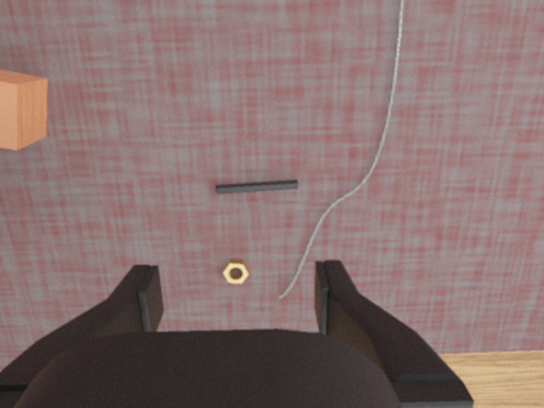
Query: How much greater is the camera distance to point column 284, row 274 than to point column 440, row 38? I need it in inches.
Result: approximately 2.7in
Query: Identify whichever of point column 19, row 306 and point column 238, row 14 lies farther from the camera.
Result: point column 19, row 306
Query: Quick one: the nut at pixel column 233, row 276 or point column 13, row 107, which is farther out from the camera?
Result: the nut at pixel column 233, row 276
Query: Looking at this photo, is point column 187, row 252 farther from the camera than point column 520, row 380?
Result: nope
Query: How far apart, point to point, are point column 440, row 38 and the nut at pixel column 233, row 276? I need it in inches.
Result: approximately 10.2in
